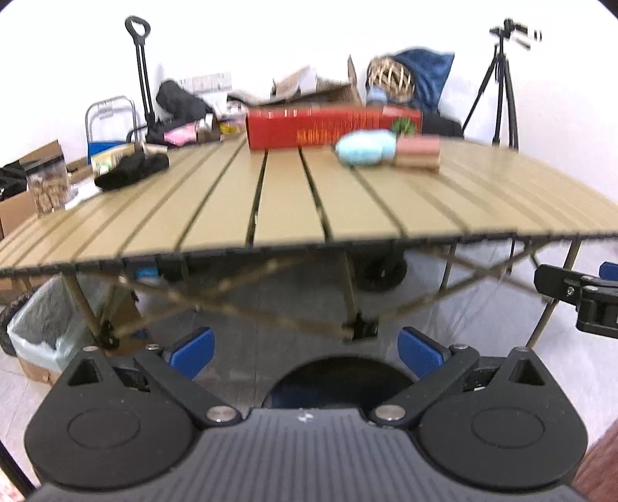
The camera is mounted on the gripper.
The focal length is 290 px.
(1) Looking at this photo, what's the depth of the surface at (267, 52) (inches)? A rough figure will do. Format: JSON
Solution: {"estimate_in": 39}
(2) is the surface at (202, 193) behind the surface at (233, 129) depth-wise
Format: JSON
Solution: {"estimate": false}
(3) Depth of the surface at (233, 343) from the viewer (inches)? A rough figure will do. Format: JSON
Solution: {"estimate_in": 30}
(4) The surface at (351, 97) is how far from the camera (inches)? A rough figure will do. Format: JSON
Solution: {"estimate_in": 31}
